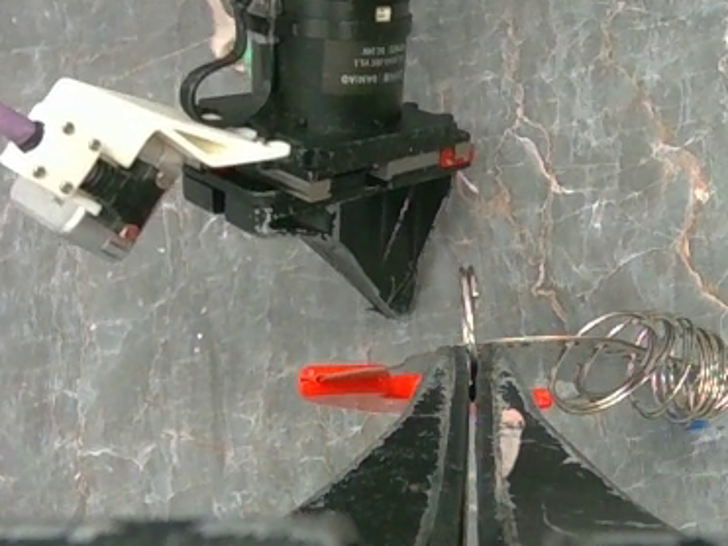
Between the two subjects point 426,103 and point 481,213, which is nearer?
point 481,213

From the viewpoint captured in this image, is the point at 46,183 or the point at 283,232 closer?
the point at 46,183

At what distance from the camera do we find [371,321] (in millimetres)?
412

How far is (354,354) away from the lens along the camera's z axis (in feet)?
1.356

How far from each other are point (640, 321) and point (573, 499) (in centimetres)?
27.4

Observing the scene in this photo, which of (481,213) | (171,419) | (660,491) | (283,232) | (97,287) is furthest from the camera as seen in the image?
(97,287)

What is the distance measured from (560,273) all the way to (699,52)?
0.386 feet

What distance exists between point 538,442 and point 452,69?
0.343 metres

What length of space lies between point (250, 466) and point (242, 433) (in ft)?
0.056

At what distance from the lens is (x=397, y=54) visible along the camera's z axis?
0.305 metres

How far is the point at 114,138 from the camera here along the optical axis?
26.4 centimetres

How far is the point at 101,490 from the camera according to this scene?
46.7 cm

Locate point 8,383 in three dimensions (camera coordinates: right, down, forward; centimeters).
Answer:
(-19.8, 6.2, 51.2)

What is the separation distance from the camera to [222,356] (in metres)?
0.448

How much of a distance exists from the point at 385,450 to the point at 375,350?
30.9 cm

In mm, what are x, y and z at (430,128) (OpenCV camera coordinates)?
(26, -55, 322)

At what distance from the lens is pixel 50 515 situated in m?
0.480

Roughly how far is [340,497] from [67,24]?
20.72 inches

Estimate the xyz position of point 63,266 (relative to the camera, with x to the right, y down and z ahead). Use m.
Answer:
(-0.168, -0.004, 0.510)

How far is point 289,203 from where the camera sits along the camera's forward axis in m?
0.303

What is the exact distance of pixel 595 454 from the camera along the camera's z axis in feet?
1.152

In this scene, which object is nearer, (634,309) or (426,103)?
(634,309)

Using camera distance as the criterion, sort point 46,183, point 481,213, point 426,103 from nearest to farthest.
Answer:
point 46,183, point 481,213, point 426,103
